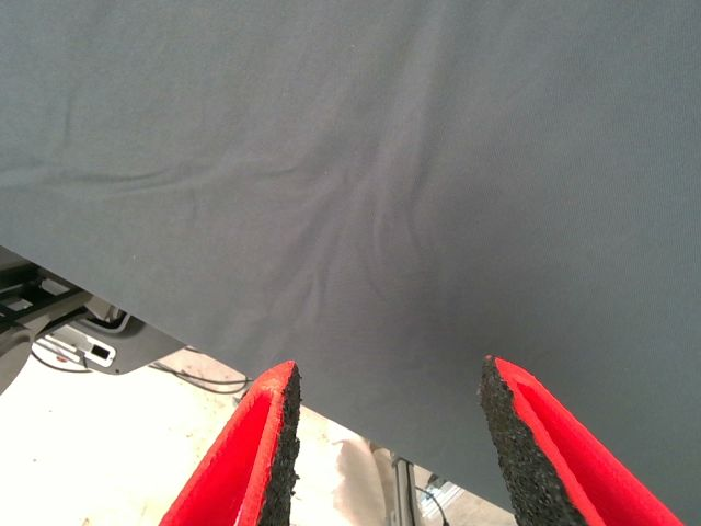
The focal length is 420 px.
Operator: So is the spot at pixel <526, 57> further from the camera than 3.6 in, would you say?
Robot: Yes
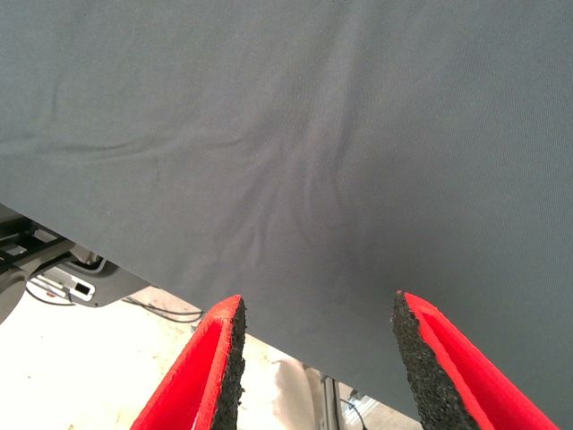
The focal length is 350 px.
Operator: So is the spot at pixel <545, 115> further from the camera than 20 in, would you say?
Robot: No
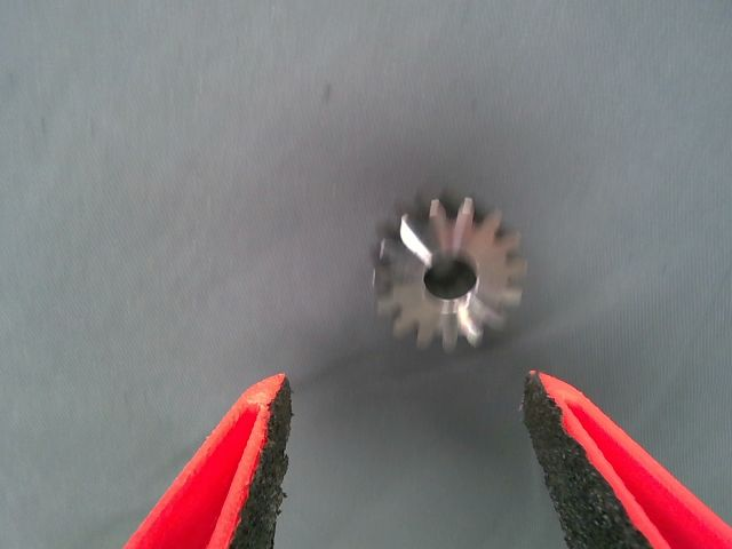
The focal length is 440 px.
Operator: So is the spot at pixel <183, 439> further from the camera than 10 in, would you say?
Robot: No
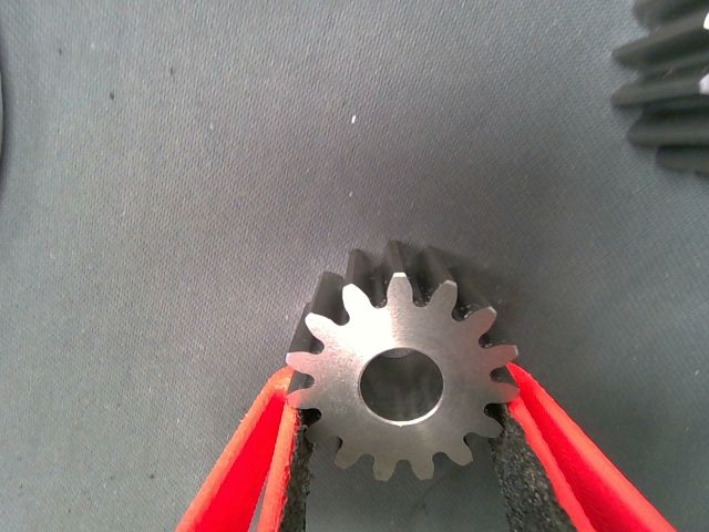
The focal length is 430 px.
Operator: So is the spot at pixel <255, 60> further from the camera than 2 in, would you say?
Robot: Yes
